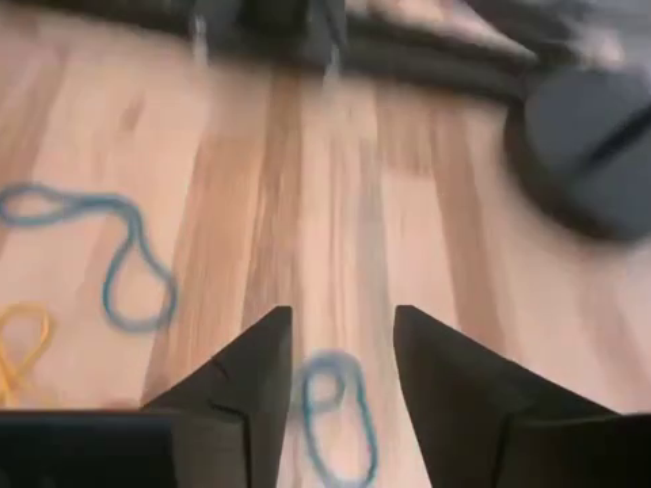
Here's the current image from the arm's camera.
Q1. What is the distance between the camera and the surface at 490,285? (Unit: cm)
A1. About 29.6 centimeters

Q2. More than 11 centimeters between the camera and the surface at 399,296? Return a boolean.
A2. True

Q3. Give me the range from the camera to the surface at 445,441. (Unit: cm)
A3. About 7.9 centimeters

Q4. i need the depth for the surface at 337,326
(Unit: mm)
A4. About 252 millimeters

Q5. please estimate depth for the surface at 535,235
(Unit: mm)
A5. About 332 millimeters

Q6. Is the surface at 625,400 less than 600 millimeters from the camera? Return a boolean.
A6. True

